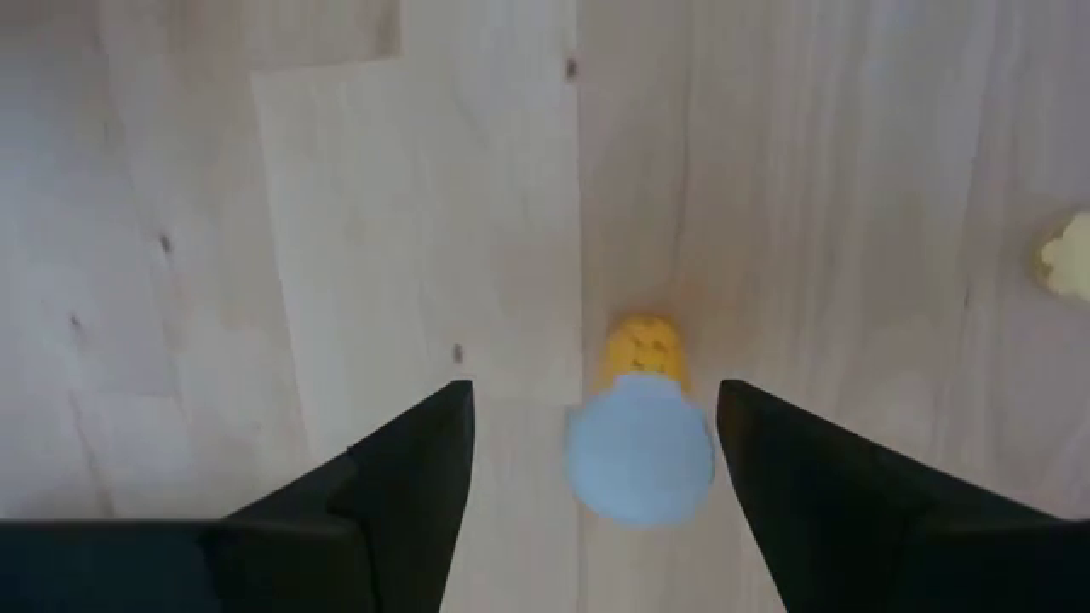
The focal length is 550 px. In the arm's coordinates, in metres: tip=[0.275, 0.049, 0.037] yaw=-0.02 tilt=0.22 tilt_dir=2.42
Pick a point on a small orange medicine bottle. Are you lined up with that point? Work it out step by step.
Small orange medicine bottle: pixel (639, 458)
Where the gripper would land: (600, 407)
Gap right in the image ≈ 0.008 m
Gap up in the image ≈ -0.003 m
Image right, in the arm's axes = (cos(yaw), sin(yaw)) = (cos(-0.02), sin(-0.02)) = (1.000, -0.020)
Image up, in the arm's axes = (-sin(yaw), cos(yaw)) = (0.020, 1.000)
Move = gap right × image right + gap up × image up = 0.008 × (1.000, -0.020) + (-0.003) × (0.020, 1.000) = (0.008, -0.003) m
Target = tip + move = (0.275, 0.049) + (0.008, -0.003) = (0.283, 0.046) m
Distance to move = √(0.008² + (-0.003)²) = 0.009 m
Lined up (within 0.02 m)? 0.009 < 0.02, so yes
